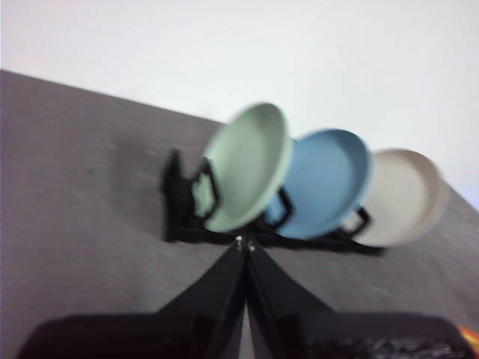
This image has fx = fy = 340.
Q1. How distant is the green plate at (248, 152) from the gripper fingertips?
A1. 39.0 cm

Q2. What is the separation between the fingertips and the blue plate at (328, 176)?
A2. 44.0 cm

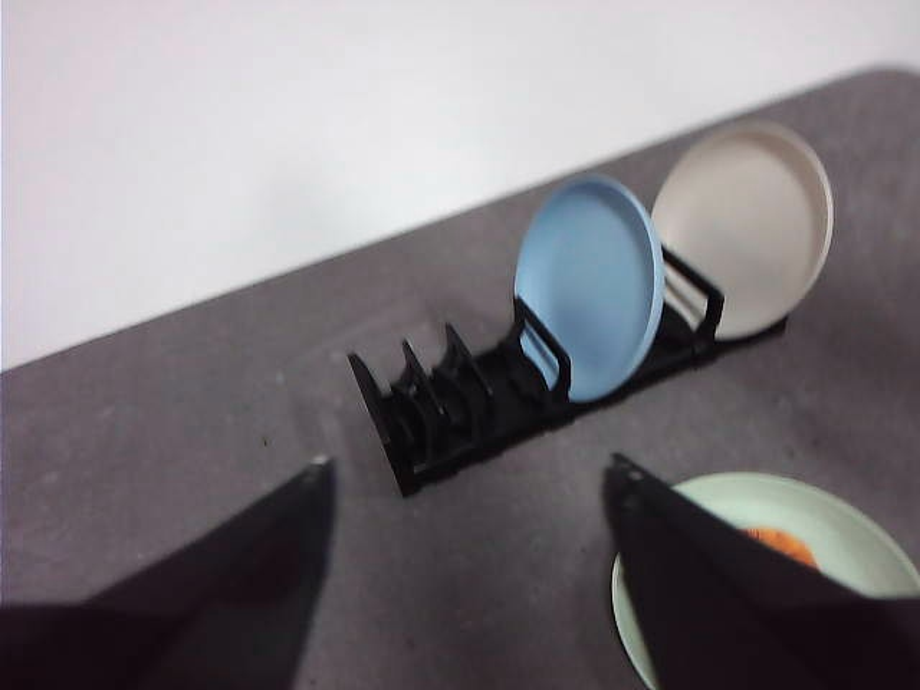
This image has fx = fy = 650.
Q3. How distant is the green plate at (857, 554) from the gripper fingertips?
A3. 44.7 cm

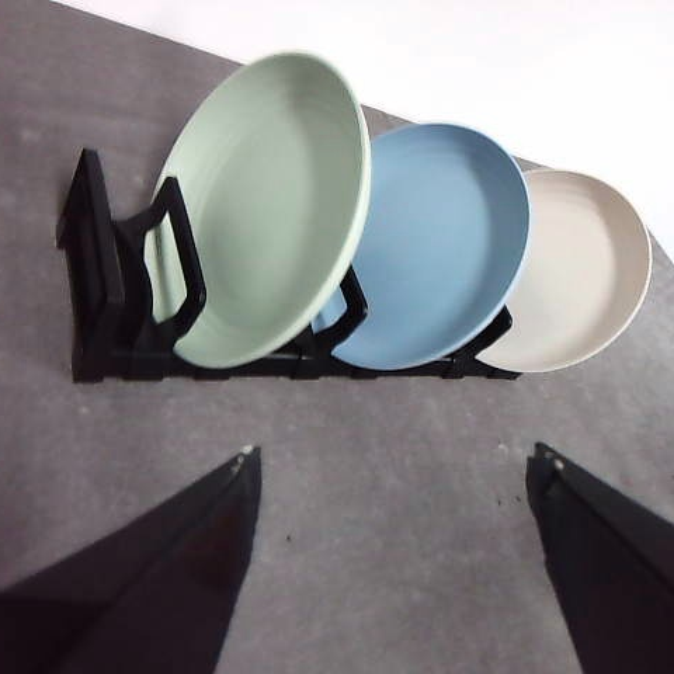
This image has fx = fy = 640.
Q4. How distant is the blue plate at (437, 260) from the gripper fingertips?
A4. 36.7 cm

